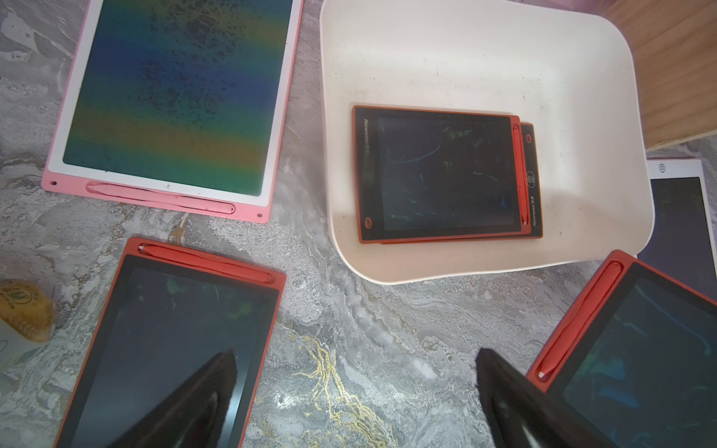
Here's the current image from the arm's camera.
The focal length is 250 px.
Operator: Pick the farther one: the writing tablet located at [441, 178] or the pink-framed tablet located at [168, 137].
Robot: writing tablet
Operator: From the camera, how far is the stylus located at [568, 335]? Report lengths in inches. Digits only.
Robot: 8.3
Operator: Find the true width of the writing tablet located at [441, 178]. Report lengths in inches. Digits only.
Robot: 5.7
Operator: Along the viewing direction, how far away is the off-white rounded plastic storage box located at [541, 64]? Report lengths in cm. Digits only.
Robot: 33.6
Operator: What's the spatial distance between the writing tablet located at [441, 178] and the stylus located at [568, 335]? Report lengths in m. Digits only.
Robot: 0.180
